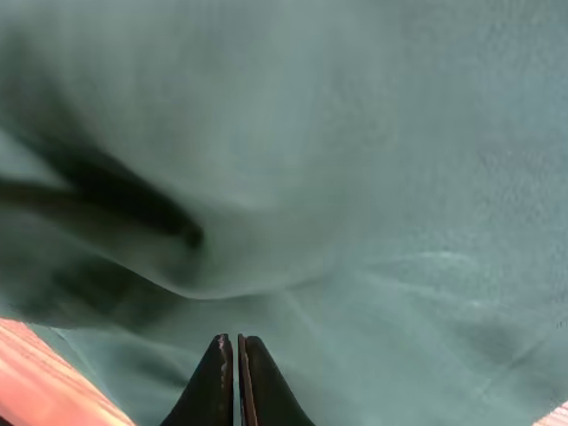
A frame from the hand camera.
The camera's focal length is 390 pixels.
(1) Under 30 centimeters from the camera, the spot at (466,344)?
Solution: yes
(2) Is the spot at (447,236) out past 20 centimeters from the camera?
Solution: no
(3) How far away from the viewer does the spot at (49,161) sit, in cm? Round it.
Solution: About 20 centimeters.
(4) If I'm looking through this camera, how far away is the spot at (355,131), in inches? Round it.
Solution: It's about 5 inches away.
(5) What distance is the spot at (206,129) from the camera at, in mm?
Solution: The spot at (206,129) sits about 155 millimeters away.
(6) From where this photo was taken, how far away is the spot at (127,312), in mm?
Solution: 209 millimeters from the camera.
